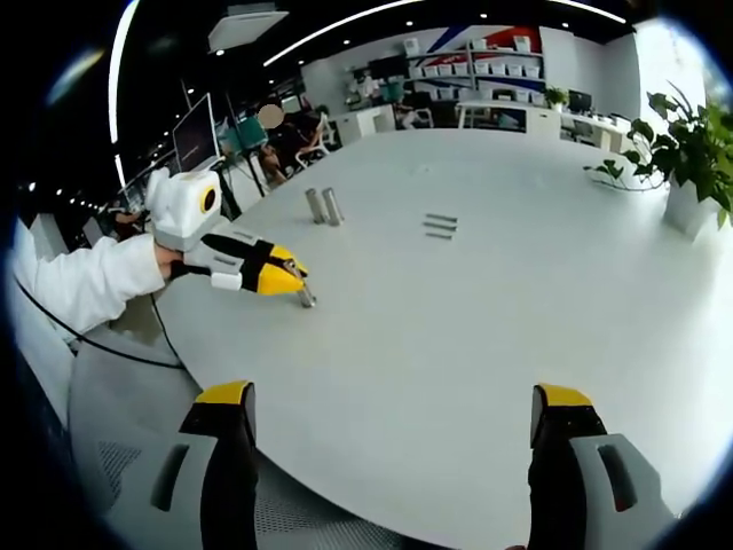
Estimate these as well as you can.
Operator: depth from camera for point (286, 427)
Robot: 17.5 centimeters, roughly.
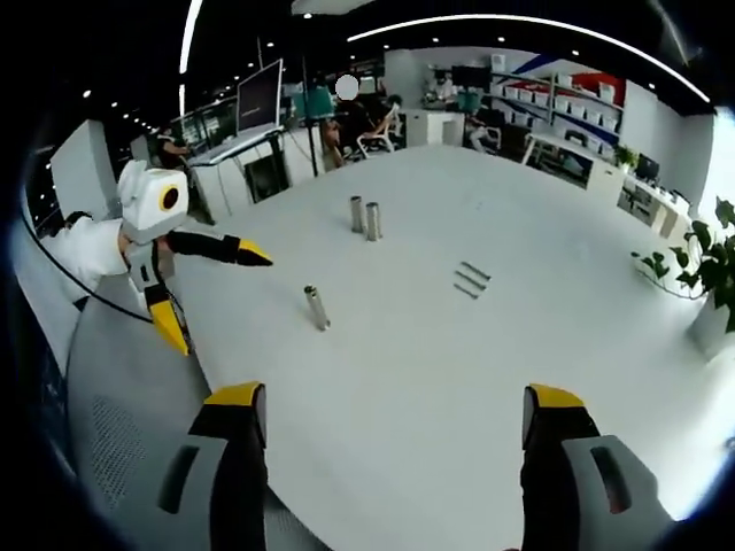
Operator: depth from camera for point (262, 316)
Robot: 29.9 centimeters, roughly.
